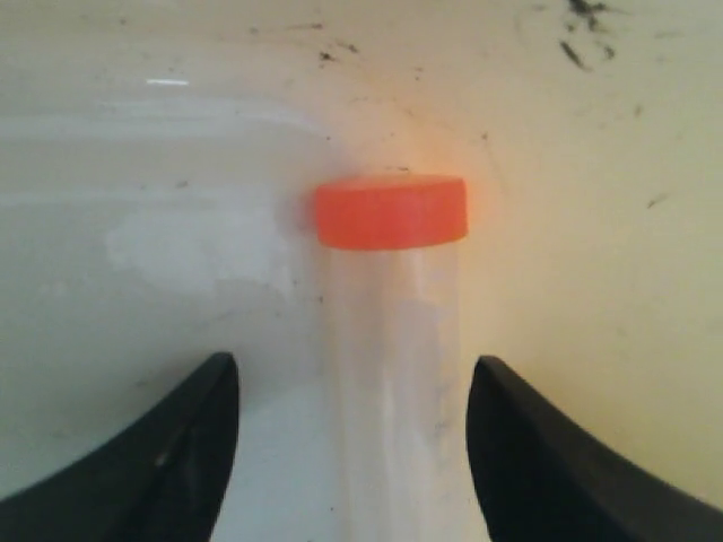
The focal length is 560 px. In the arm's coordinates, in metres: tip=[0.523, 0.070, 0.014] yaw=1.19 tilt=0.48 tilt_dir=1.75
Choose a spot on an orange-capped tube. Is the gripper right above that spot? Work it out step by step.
Orange-capped tube: at (398, 422)
Going straight down, the gripper lands at: (333, 374)
Offset right in the picture ≈ 0.018 m
Offset up in the picture ≈ -0.014 m
Picture right, in the arm's axes = (cos(yaw), sin(yaw)) = (cos(1.19), sin(1.19)) = (0.372, 0.928)
Picture up, in the arm's axes = (-sin(yaw), cos(yaw)) = (-0.928, 0.372)
Move = offset right × picture right + offset up × picture up = 0.018 × (0.372, 0.928) + (-0.014) × (-0.928, 0.372) = (0.020, 0.011) m
Goal = tip + move = (0.523, 0.070) + (0.020, 0.011) = (0.543, 0.081) m
Length of the move = √(0.020² + 0.011²) = 0.023 m
Lined up (within 0.02 m)? 0.023 ≥ 0.02, so no
